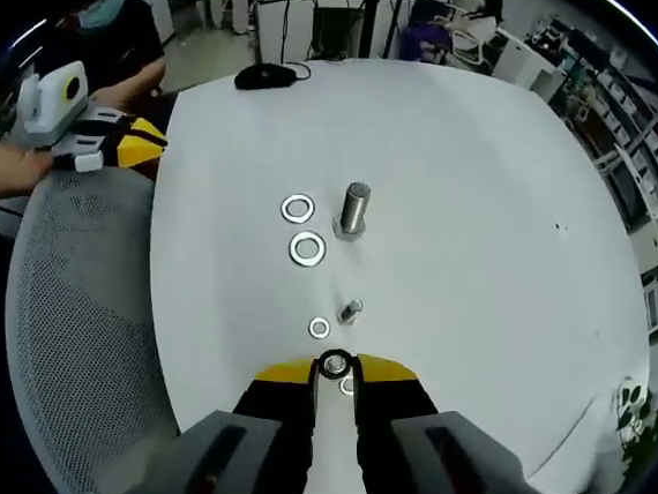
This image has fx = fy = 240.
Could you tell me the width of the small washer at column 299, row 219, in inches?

1.4 in

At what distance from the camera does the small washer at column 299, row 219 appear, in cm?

25.3 cm

